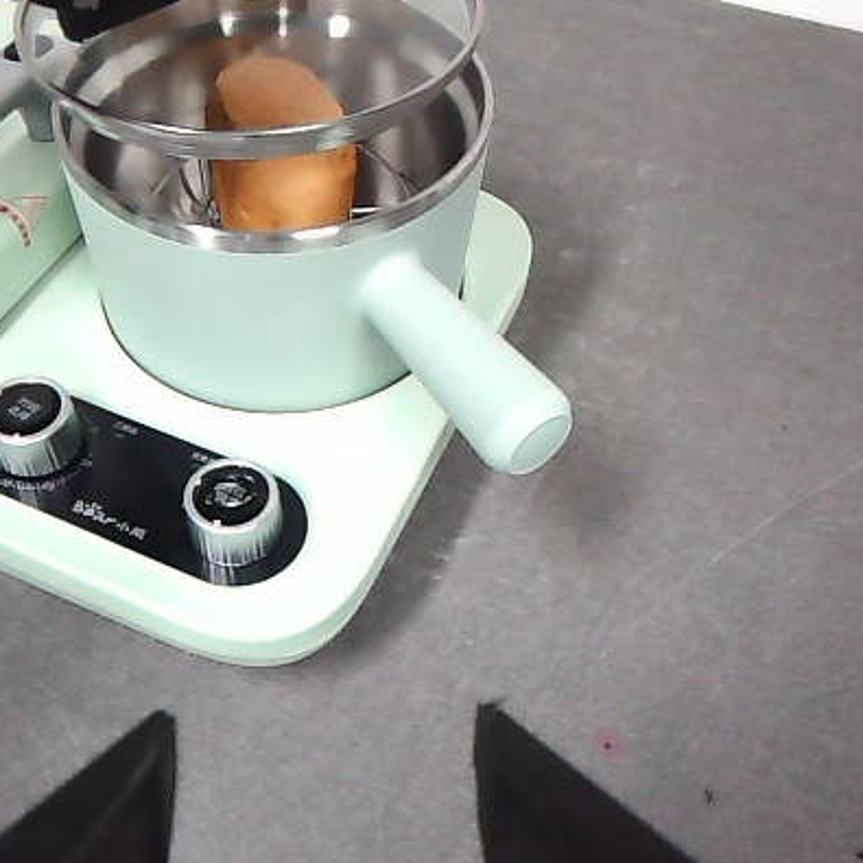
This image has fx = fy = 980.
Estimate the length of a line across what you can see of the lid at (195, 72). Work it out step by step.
Physical span ≈ 14.8 cm
Endpoints: (33, 72), (457, 72)
Span in the image = 457 - 33 = 424 px
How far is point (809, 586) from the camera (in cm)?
39.9
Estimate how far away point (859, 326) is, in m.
0.48
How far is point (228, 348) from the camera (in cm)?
35.3
